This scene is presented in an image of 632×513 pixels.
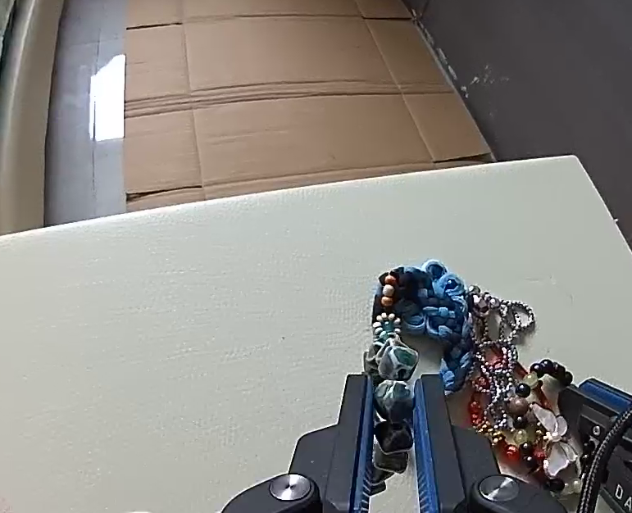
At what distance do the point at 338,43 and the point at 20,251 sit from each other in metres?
0.952

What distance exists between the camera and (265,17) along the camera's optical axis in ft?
3.416

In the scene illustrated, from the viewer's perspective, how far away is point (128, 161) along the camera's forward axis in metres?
0.797

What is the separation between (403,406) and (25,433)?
0.173 meters

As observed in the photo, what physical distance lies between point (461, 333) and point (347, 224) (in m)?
0.084

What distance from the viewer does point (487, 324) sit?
254mm

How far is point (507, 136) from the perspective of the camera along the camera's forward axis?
0.894 m

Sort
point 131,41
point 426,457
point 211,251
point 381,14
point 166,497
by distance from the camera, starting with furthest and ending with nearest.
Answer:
point 381,14, point 131,41, point 211,251, point 166,497, point 426,457

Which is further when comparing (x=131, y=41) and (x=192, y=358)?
(x=131, y=41)

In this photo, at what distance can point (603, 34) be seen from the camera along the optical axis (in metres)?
0.623

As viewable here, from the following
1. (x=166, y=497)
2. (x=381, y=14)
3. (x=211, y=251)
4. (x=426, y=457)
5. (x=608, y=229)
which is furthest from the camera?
(x=381, y=14)

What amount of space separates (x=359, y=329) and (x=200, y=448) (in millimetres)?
95

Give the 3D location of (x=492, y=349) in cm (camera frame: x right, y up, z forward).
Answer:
(9.1, -4.9, 24.7)

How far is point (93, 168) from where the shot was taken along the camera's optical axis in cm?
78.0

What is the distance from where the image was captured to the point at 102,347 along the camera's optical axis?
0.214m

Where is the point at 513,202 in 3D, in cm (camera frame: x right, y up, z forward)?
(12.4, 3.4, 29.9)

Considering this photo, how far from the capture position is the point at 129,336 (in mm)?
220

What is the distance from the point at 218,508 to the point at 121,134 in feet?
2.512

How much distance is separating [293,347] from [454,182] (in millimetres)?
145

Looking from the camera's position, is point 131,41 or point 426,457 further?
point 131,41

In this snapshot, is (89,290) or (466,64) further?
(466,64)

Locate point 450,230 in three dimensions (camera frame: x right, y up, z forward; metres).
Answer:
(0.076, 0.015, 0.280)

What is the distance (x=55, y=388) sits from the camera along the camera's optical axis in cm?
20.0
